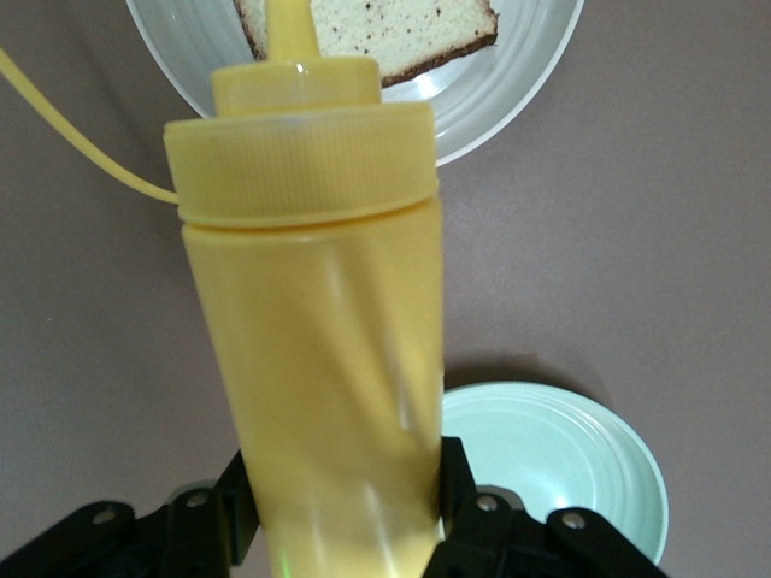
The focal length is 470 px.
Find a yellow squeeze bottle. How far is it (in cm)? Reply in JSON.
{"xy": [313, 313], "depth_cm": 8.2}
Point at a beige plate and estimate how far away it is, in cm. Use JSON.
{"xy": [513, 84], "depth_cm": 21.2}
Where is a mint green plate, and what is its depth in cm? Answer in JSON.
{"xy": [566, 465], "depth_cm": 27.7}
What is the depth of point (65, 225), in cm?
23.9
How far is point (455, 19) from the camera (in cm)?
20.4
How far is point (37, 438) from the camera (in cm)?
26.8
